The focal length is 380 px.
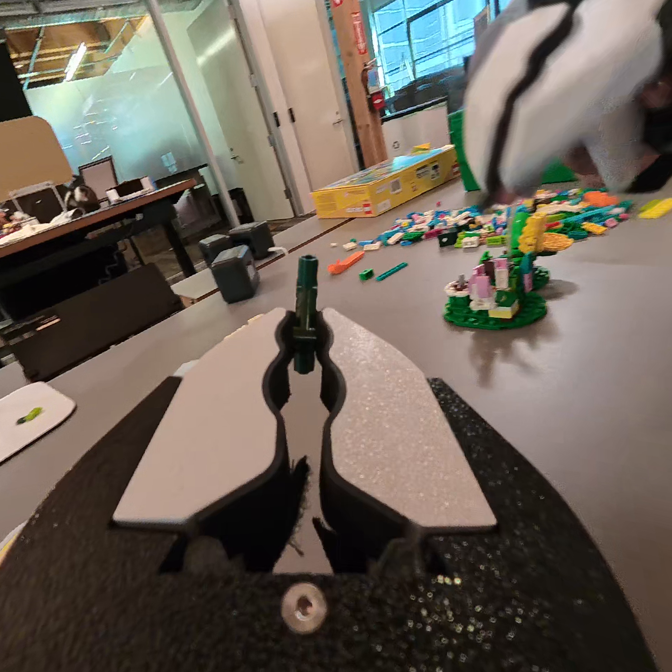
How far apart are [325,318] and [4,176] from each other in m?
1.773

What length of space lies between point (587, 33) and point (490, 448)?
14.6 centimetres

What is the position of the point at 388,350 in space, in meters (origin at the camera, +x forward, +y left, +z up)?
(0.107, -0.014, -0.004)

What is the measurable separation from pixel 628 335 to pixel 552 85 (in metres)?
0.199

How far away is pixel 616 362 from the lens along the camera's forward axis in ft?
0.818

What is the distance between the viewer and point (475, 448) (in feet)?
0.260

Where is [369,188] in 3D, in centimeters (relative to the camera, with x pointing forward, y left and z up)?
(71.8, -5.6, 27.0)

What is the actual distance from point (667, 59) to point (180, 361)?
409 mm

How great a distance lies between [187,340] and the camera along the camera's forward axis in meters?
0.458

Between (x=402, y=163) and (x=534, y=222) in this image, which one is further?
(x=402, y=163)

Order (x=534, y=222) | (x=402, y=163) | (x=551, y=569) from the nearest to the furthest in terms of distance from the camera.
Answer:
(x=551, y=569)
(x=534, y=222)
(x=402, y=163)

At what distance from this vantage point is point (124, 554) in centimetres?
5.5

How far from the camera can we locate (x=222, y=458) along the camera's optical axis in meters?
0.072

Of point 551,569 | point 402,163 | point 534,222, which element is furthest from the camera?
point 402,163

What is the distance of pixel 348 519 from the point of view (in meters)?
0.071

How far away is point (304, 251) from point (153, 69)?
4158 mm

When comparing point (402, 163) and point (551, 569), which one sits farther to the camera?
point (402, 163)

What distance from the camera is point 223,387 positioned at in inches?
3.52

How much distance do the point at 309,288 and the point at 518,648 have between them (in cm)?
10.9

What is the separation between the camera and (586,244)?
15.85 inches

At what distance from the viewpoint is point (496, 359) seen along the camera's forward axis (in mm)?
280

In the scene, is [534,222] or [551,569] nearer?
[551,569]

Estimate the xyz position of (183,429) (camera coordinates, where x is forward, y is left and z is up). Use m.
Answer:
(0.077, 0.032, -0.020)
